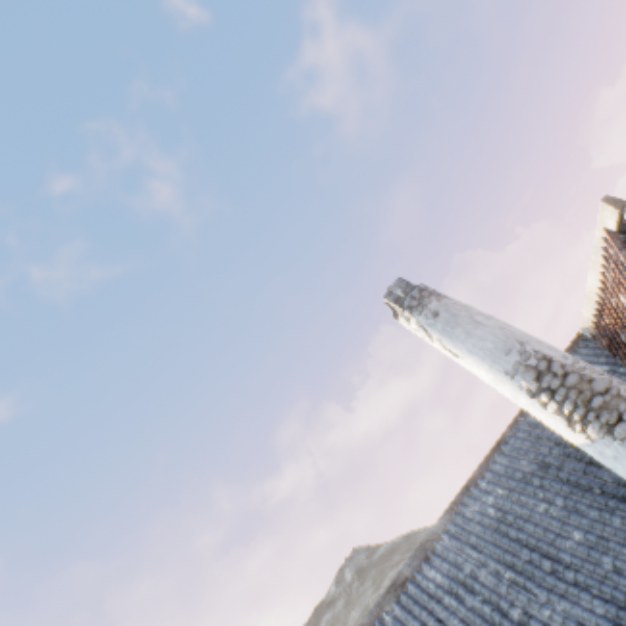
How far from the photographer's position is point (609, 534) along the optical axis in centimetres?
812

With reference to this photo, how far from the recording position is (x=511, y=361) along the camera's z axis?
8.30 meters

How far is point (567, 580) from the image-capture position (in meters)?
8.08

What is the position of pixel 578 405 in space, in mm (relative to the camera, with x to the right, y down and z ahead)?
(3402, 1140, 7719)

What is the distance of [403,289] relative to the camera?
9.47 m

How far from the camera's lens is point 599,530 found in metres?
8.27

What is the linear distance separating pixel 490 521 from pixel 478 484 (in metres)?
0.93

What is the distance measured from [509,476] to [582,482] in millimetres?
1394

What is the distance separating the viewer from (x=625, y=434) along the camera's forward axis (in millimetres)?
7356

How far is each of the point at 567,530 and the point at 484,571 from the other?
134 centimetres

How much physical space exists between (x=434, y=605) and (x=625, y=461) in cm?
370

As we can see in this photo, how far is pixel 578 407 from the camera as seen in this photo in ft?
25.3

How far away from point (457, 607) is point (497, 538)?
115 cm

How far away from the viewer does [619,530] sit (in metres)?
8.00

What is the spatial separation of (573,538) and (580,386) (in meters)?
2.27

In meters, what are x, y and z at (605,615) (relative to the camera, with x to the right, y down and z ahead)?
(3.49, 3.52, 7.35)

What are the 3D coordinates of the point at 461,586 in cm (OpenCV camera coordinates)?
(221, 394, 919)

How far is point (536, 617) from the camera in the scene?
7998 millimetres
